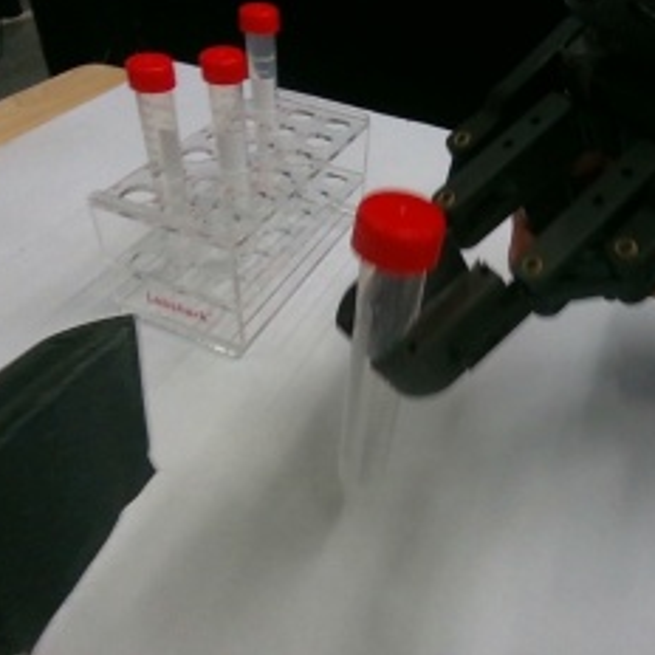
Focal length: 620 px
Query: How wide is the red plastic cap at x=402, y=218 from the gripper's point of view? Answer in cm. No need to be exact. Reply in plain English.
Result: Something like 2 cm.
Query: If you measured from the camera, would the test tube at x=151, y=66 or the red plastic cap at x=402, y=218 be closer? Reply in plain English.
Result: Pretty sure it's the red plastic cap.
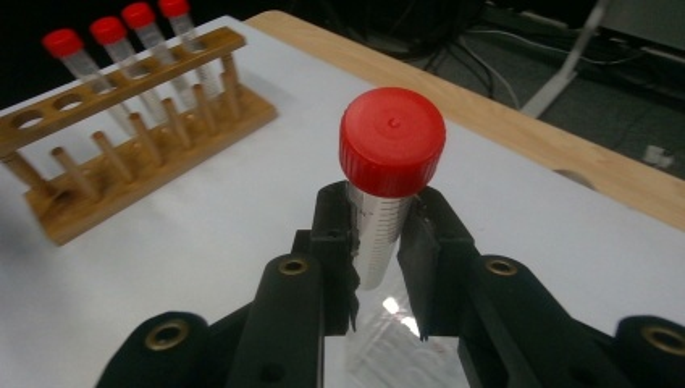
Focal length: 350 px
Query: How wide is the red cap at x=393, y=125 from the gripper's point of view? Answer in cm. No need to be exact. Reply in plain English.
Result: Something like 2 cm.
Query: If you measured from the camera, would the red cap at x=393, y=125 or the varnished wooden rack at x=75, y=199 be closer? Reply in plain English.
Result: Pretty sure it's the red cap.
